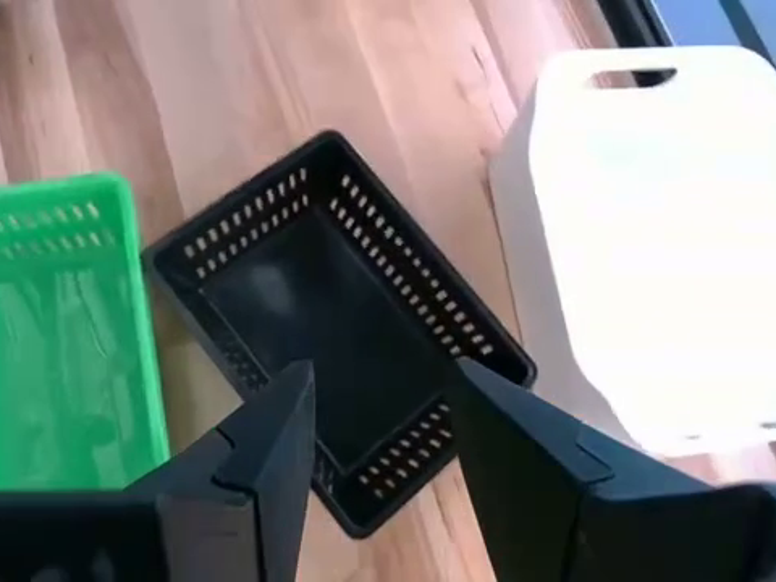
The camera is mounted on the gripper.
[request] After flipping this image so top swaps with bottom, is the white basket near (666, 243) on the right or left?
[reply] Right.
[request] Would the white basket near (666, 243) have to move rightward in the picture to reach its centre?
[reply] No.
